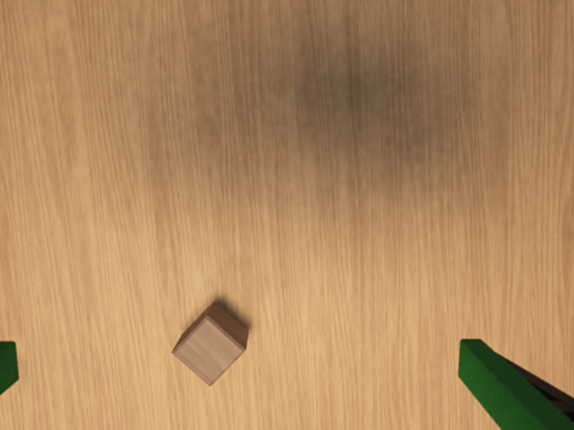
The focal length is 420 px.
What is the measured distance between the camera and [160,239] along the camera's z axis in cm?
24.8

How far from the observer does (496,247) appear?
0.256m

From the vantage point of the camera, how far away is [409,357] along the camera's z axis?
26.1cm

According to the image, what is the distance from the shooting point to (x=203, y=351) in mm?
226

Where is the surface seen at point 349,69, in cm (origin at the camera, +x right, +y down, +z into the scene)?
(3.6, -8.5, 24.2)

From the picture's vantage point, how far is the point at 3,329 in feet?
0.821

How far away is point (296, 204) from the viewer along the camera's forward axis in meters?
0.249

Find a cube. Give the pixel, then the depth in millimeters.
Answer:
[212, 343], 226 millimeters

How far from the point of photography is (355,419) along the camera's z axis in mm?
264

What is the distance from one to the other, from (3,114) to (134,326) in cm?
14.4

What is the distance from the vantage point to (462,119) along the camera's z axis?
9.74 inches

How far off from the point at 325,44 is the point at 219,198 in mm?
109

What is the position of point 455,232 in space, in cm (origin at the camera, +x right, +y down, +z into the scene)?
(10.3, 1.1, 25.4)

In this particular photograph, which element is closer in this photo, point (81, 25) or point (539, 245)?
point (81, 25)

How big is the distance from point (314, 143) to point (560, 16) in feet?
0.532

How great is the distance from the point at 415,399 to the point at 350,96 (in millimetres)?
193

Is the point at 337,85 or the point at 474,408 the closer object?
the point at 337,85
